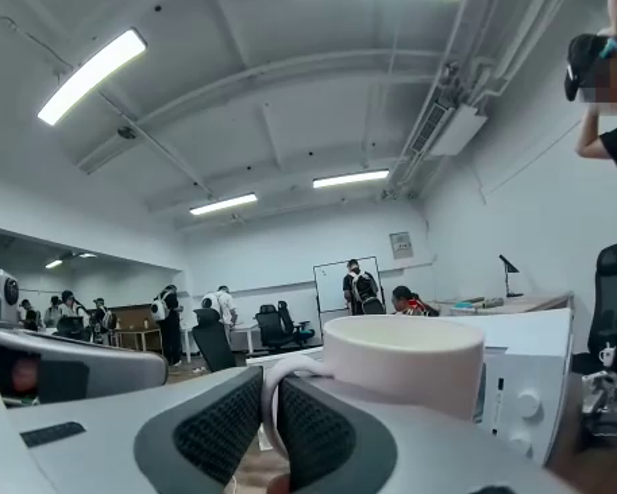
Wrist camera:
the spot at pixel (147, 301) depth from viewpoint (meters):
3.943
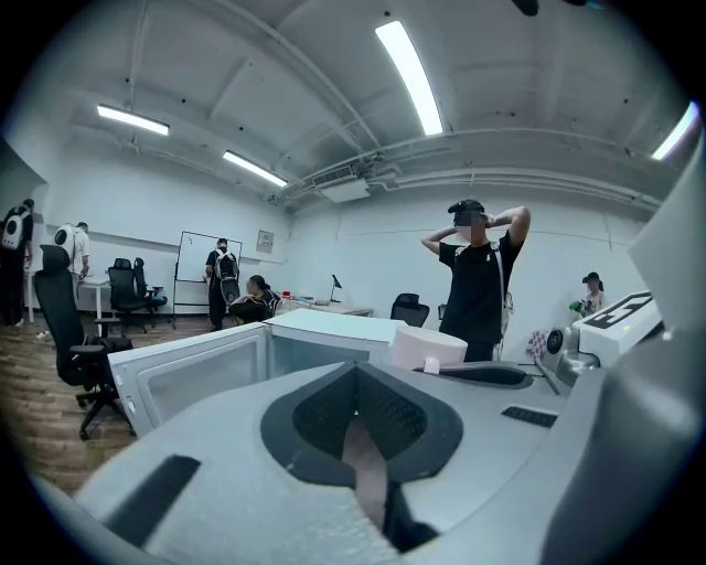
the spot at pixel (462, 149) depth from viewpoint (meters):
1.806
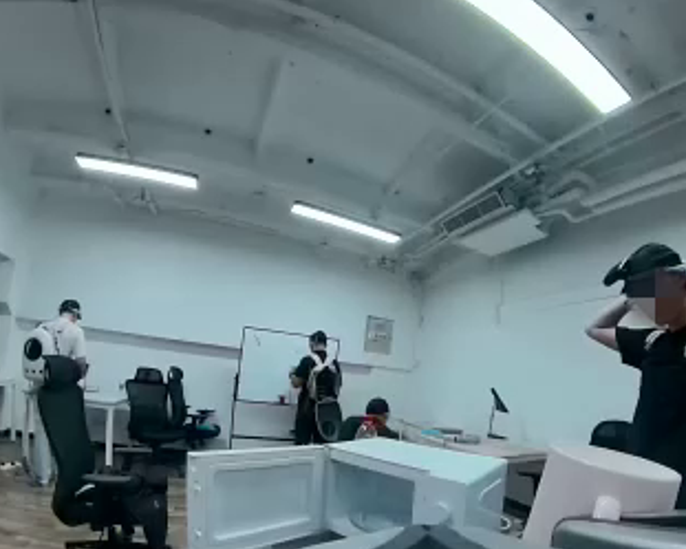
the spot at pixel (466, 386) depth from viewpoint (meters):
3.718
